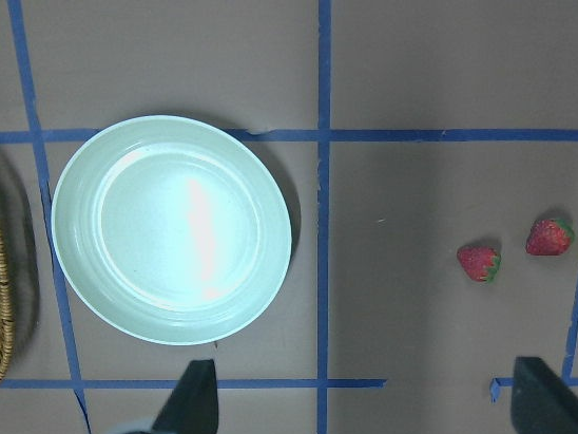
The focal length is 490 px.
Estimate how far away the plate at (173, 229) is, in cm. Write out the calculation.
Physical size ≈ 19.8 cm
Edges: (52, 230), (290, 230)
Apparent size = 290 - 52 = 238 px
Depth = focal length * physical size / apparent size = 490 * 19.8 / 238 = 40.8 cm
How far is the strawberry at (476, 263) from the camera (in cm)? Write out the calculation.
Physical size ≈ 3.2 cm
Edges: (461, 263), (499, 263)
Apparent size = 499 - 461 = 38 px
Depth = focal length * physical size / apparent size = 490 * 3.2 / 38 = 41.3 cm
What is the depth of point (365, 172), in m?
0.421
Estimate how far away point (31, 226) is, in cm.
43.2
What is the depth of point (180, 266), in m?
0.439
